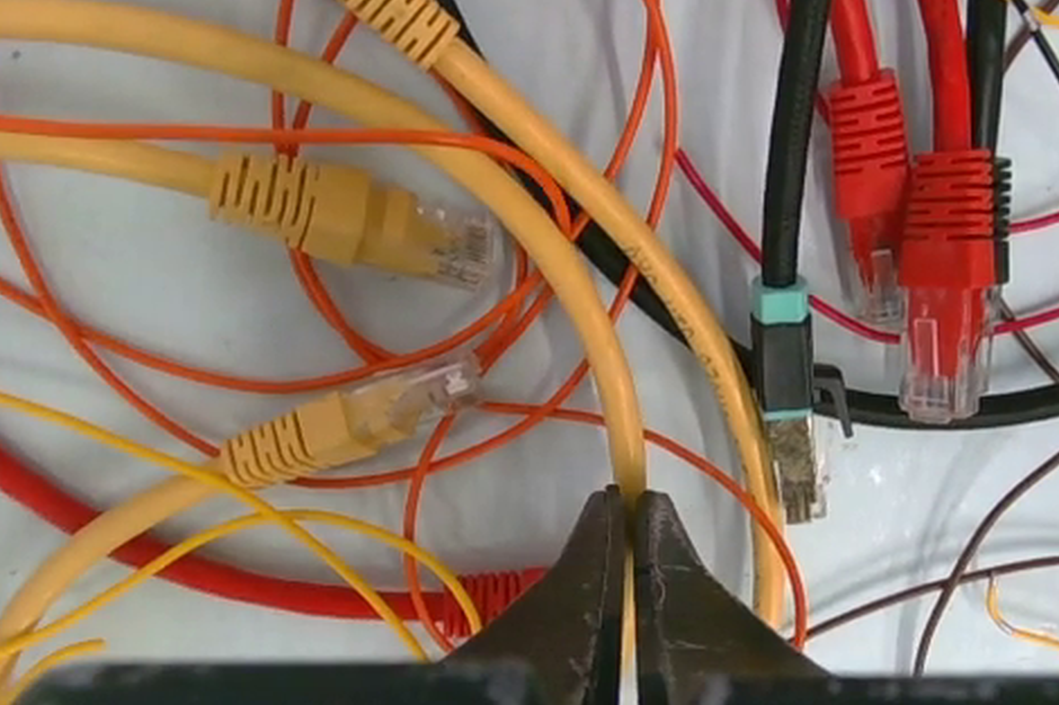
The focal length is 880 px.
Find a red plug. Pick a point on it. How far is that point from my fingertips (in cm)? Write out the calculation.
Where the fingertips would meet: pixel (630, 514), depth ≈ 14.9 cm
Red plug: pixel (866, 111), depth ≈ 14.3 cm
Forward = object depth - fingertip depth = 14.3 - 14.9 = -0.6 cm
Right of the fingertips ≈ 3.9 cm
Down from the fingertips ≈ -6.6 cm
Distance = √(forward² + right² + down²) = √((-0.6)² + 3.9² + (-6.6)²) = 7.7 cm
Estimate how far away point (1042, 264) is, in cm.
17.0
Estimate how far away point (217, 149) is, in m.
0.14
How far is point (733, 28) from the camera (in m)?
0.15
